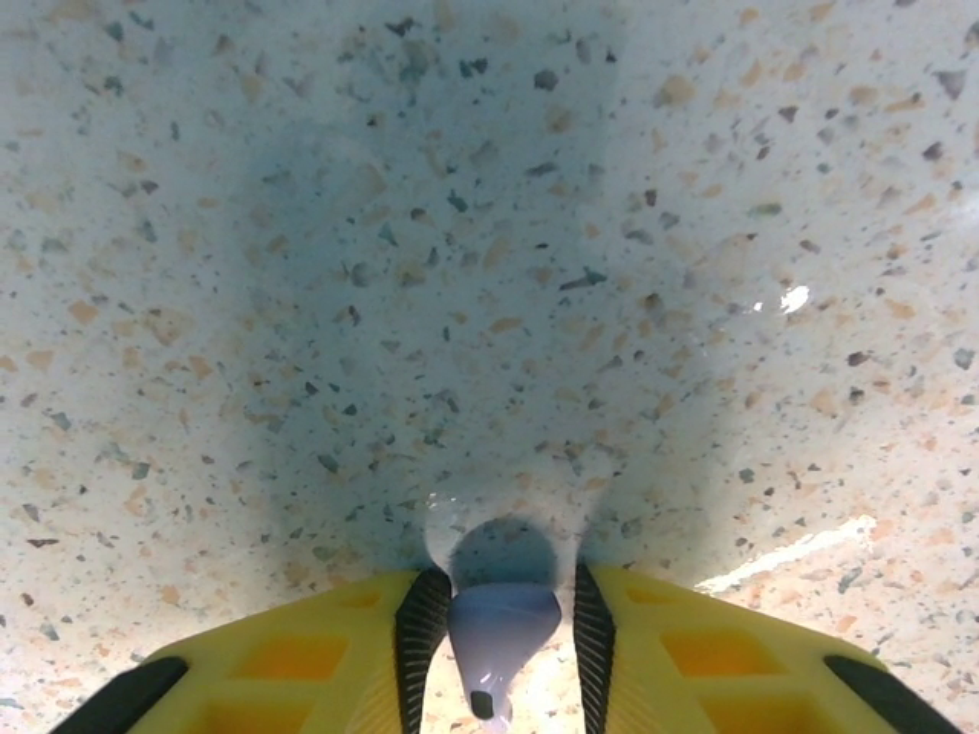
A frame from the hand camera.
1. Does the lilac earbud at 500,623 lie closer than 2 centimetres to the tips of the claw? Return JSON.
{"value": true}
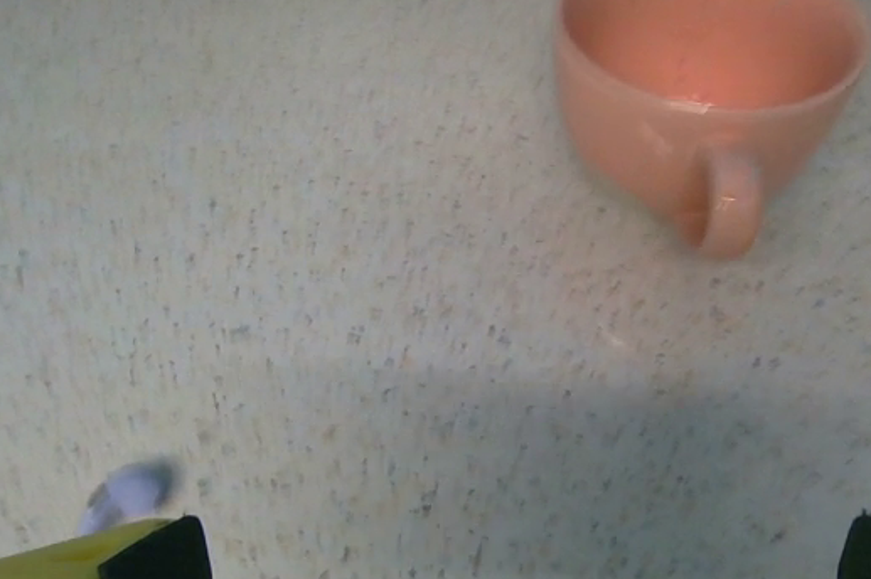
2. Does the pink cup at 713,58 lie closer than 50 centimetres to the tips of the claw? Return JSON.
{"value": true}
